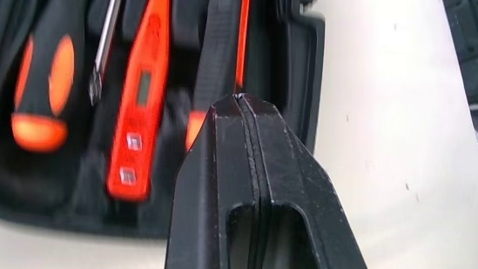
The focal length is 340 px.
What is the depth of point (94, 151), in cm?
14.1
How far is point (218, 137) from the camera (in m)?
0.07
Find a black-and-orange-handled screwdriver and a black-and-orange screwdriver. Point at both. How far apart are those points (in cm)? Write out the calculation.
Black-and-orange-handled screwdriver: at (221, 71), depth ≈ 14.8 cm
Black-and-orange screwdriver: at (47, 91), depth ≈ 13.6 cm
Difference across the image ≈ 7.0 cm
Depth difference = 14.8 - 13.6 = 1.2 cm
Straight-line distance = √(difference across the image² + depth difference²) = √(7.0² + 1.2²) = 7.1 cm
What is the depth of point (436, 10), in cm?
21.1
